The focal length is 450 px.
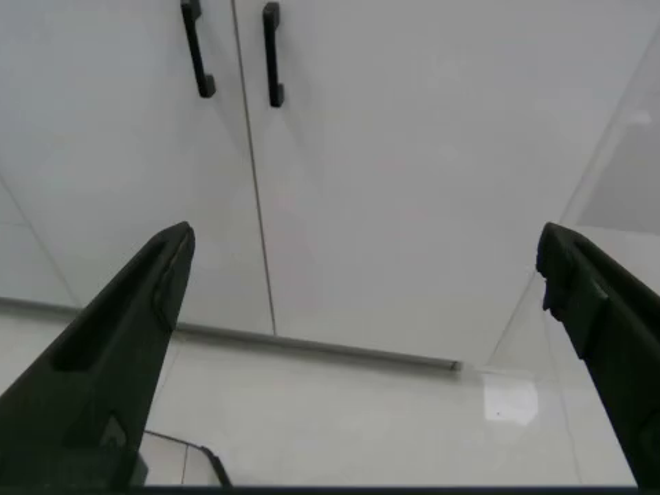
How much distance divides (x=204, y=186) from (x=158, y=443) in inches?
18.75

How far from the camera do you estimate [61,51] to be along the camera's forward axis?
1.654 ft

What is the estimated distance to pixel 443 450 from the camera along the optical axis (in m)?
0.760

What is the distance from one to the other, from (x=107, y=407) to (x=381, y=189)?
0.499 meters

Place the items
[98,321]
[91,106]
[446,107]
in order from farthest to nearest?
[91,106] → [446,107] → [98,321]

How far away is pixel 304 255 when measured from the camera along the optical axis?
2.184 ft

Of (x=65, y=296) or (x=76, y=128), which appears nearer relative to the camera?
(x=76, y=128)

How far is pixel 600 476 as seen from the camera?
2.392ft

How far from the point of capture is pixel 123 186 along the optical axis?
0.639 meters

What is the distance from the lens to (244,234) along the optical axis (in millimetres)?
661

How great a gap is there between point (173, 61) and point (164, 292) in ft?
1.509

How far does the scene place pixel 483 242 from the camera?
587 mm

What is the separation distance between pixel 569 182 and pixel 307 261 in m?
0.364

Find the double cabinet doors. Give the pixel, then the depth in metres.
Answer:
(355, 164), 0.536 metres

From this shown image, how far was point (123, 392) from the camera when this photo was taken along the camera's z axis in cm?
8.3

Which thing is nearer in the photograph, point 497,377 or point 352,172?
point 352,172

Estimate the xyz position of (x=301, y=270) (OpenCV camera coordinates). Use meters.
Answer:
(-0.044, 0.036, 0.693)

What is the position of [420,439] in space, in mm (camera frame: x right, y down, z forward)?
(156, 333, 774)
